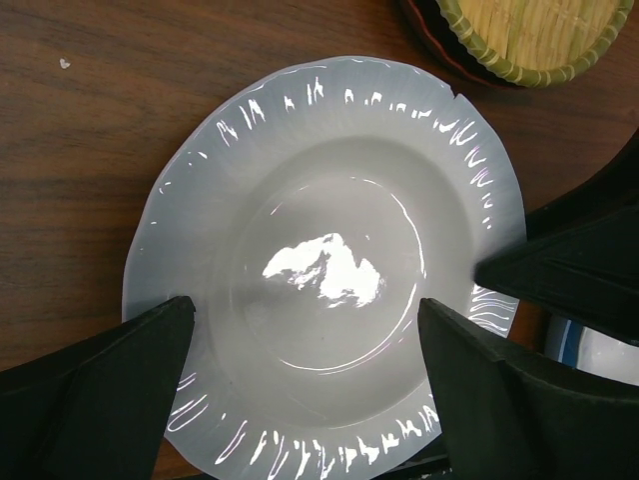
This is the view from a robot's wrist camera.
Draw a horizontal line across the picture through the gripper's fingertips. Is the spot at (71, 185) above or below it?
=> above
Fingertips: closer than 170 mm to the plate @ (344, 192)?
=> yes
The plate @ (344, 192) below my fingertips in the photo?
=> no
